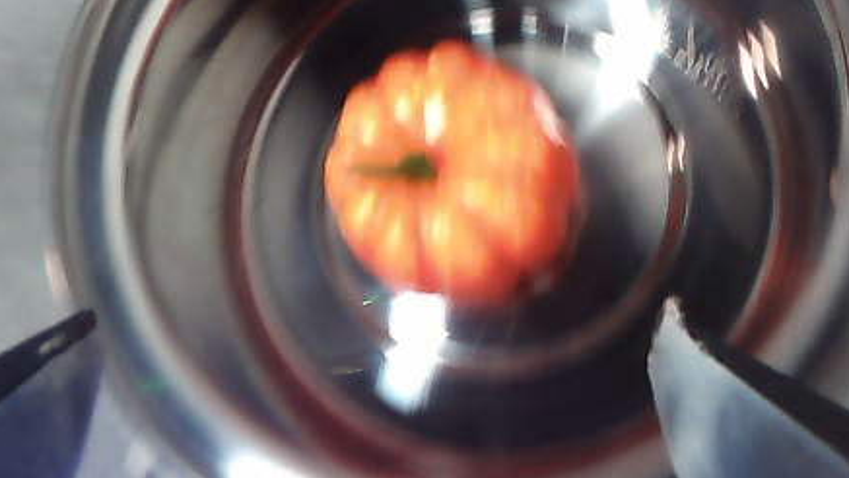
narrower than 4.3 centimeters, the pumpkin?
No

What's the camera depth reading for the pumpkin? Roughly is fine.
25 centimeters.

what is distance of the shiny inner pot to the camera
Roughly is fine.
That's 27 centimeters.

